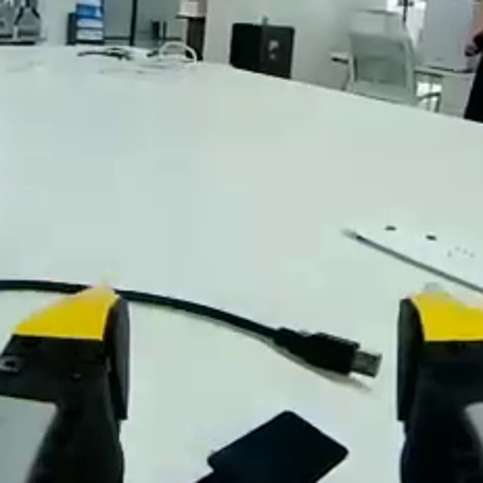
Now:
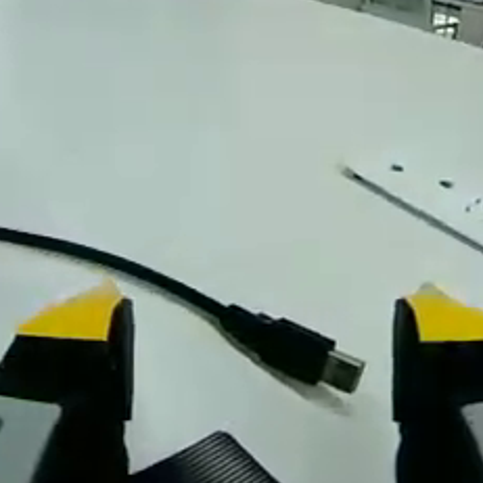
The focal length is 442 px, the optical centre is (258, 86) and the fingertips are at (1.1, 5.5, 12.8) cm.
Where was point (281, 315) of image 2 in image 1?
[317, 331]
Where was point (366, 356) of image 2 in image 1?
[381, 350]
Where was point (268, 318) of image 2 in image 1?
[307, 333]
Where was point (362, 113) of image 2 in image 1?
[358, 185]
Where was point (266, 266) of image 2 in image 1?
[277, 304]
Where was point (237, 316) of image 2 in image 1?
[283, 334]
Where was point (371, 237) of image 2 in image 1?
[372, 279]
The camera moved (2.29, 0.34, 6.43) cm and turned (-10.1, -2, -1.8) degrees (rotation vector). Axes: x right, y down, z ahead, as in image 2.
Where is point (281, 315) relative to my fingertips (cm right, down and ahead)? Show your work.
Match in image 1: (317, 331)
Lens distortion: too large to triangulate
Depth by eye ≈ 15.3 cm
Right of the camera ≈ 0.9 cm
Down from the camera ≈ 8.8 cm
From the fingertips = (right, down, depth) − fingertips = (0.9, 8.8, 15.3) − (1.1, 5.5, 12.8) = (-0.2, 3.3, 2.5) cm
Would closing now pinch that exact spot? no
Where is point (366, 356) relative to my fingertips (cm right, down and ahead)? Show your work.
Match in image 1: (381, 350)
Lens distortion: too large to triangulate
Depth by eye ≈ 13.6 cm
Right of the camera ≈ 4.0 cm
Down from the camera ≈ 9.9 cm
From the fingertips = (right, down, depth) − fingertips = (4.0, 9.9, 13.6) − (1.1, 5.5, 12.8) = (2.9, 4.4, 0.8) cm
Would closing now pinch that exact spot? no
